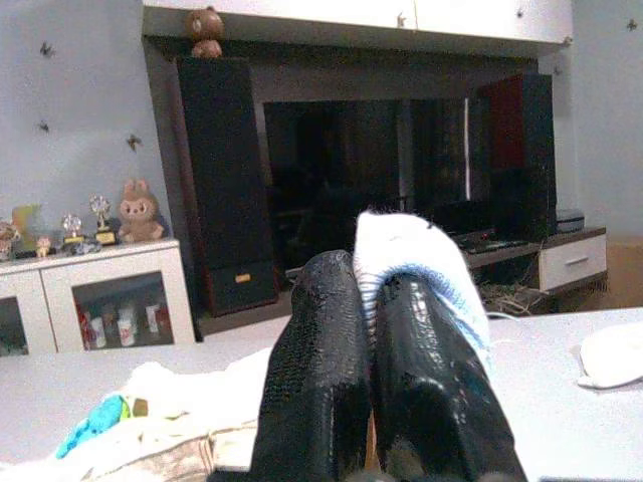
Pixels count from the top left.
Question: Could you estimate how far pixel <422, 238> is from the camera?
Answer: Somewhere near 9.8 centimeters.

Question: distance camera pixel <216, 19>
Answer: About 137.6 centimeters.

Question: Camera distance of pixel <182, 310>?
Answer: Somewhere near 125.5 centimeters.

